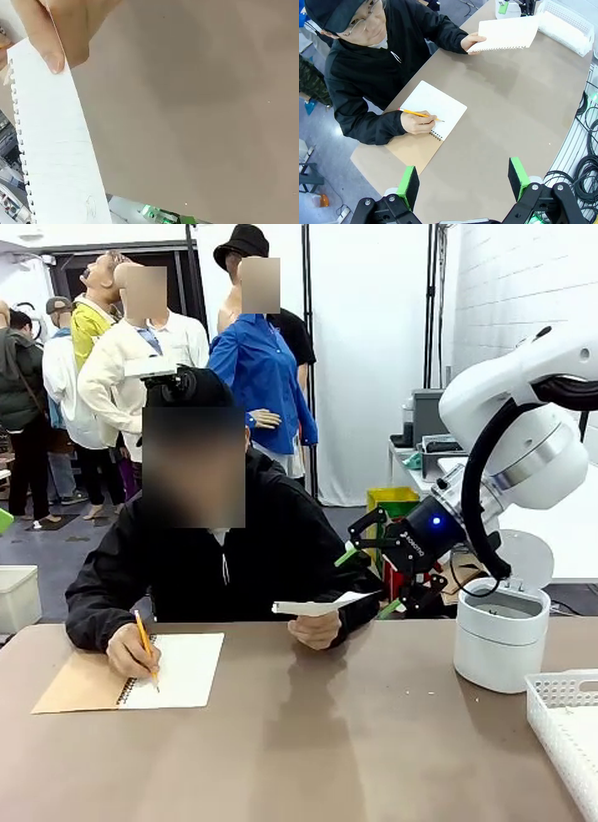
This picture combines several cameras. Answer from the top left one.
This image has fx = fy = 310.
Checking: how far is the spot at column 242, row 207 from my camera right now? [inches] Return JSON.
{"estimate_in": 16.8}

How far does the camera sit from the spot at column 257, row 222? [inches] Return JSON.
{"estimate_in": 17.0}

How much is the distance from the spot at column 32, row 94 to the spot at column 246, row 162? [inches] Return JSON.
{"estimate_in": 10.4}

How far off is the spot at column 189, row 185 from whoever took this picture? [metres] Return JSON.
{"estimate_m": 0.474}

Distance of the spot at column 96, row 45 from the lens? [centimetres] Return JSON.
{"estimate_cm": 37.4}

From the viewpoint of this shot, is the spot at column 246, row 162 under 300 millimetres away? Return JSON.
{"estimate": false}

